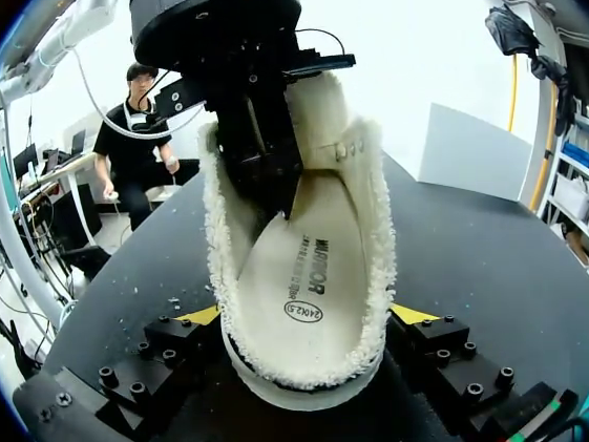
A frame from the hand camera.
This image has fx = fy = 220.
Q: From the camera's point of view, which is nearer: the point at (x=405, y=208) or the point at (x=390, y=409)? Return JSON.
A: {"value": "point at (x=390, y=409)"}
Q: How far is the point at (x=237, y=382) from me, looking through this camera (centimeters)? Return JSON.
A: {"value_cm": 8.4}
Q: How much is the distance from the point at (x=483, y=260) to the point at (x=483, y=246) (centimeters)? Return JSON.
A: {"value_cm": 3.2}
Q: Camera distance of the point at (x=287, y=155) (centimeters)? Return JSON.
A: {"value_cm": 13.3}
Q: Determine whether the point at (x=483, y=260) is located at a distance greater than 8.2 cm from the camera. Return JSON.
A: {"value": true}
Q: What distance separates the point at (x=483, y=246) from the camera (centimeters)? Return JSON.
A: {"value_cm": 17.6}
